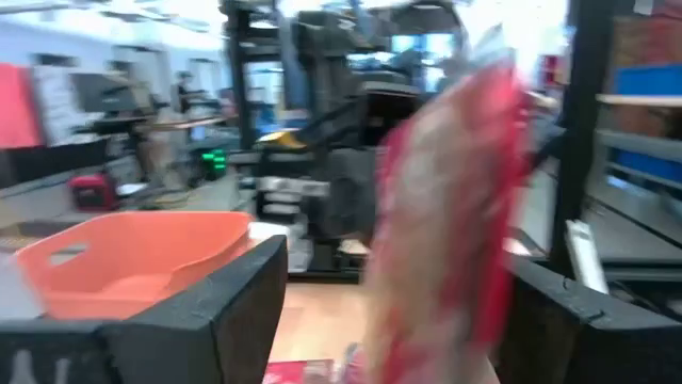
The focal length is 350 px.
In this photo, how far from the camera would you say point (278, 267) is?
0.09 meters

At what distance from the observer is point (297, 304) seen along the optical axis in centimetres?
51.2

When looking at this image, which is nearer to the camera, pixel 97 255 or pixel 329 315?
pixel 329 315

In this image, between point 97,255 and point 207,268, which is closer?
point 207,268

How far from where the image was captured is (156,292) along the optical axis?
1.790 feet

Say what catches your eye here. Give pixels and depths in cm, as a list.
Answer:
- packet (448, 223): 7.7 cm

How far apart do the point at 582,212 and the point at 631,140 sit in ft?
10.33

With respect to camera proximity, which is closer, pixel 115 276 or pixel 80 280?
pixel 80 280

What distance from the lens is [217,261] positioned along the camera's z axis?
0.42 meters

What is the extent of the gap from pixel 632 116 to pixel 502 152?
3638mm

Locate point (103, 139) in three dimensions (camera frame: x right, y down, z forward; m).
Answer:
(-2.919, -0.684, 4.163)

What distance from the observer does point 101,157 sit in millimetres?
4219

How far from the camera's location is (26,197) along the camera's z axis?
413.3 cm

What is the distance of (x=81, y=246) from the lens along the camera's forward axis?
524 millimetres

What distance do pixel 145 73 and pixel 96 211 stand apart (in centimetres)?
201.3

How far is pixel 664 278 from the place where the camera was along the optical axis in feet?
1.66

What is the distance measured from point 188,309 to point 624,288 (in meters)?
0.66

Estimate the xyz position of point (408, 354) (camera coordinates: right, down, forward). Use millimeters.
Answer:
(16, 39, 84)
